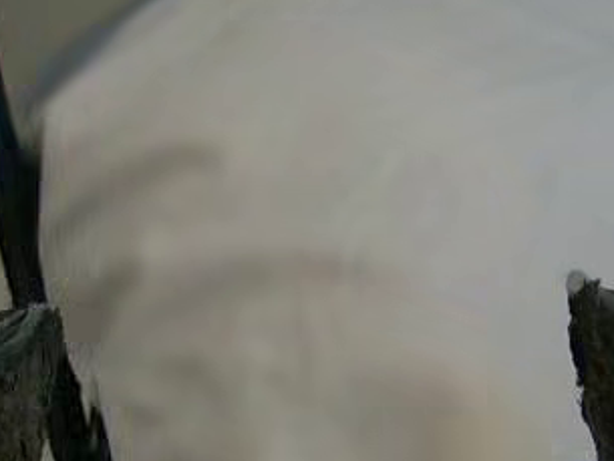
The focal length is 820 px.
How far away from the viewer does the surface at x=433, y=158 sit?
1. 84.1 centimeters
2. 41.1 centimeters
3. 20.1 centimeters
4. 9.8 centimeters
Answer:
3
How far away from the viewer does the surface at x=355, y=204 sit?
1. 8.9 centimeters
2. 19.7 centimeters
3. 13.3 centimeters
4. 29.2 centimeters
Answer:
2
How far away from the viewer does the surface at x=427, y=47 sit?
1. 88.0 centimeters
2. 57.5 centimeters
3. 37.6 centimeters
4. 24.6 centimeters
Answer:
4
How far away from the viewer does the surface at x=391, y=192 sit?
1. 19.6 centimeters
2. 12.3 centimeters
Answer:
1
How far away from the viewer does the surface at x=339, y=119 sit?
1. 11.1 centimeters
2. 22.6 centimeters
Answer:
2
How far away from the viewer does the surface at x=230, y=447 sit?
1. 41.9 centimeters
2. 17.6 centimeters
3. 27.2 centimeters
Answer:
2
